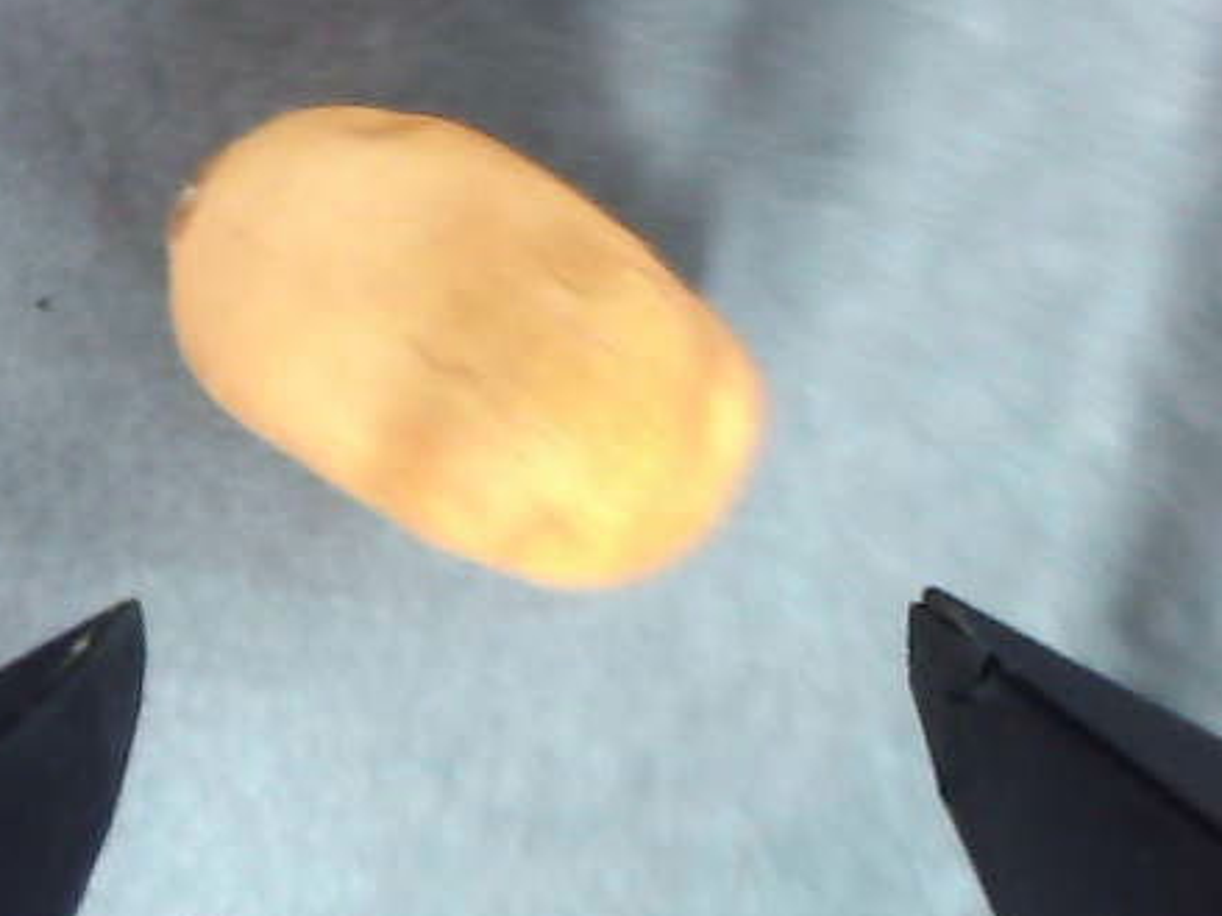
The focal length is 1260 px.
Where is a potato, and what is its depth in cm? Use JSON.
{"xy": [460, 341], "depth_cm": 16.8}
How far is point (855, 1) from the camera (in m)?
0.250
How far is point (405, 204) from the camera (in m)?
0.168
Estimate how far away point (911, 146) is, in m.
0.257
